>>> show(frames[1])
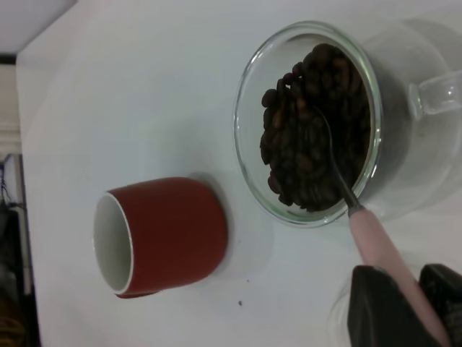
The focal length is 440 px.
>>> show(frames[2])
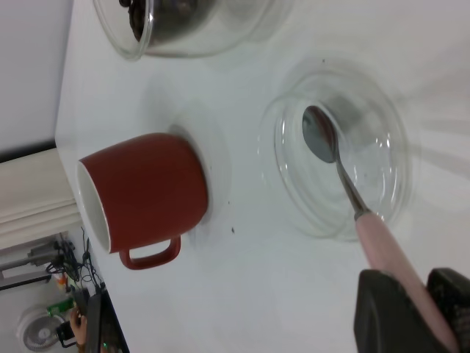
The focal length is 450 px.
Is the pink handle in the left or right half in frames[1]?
right
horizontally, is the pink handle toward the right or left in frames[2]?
right
